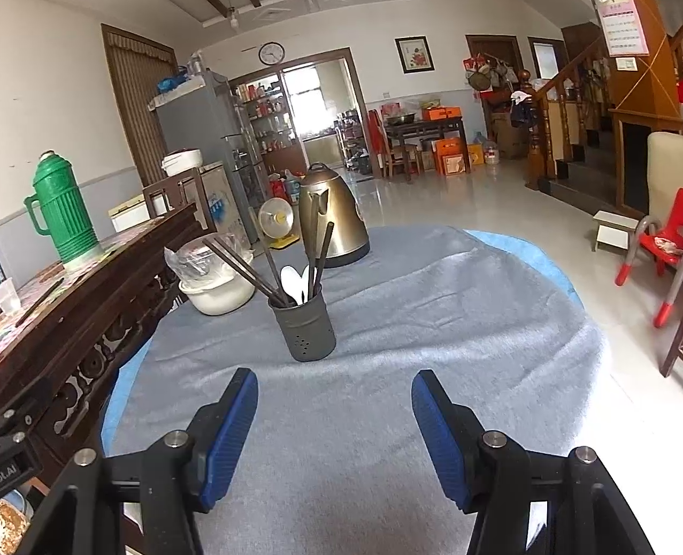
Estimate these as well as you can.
Prompt: How far away does the surface at x=266, y=419 sit from the point where this was shot?
Response: approximately 40.2 cm

Prompt: Checking: how far is the surface at x=536, y=241 from my camera right now?
Response: approximately 192.6 cm

Prompt: The surface at x=538, y=404 and the chopsticks at x=240, y=265: which of them is farther from the lens?
Response: the chopsticks at x=240, y=265

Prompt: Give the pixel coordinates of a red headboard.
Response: no red headboard visible

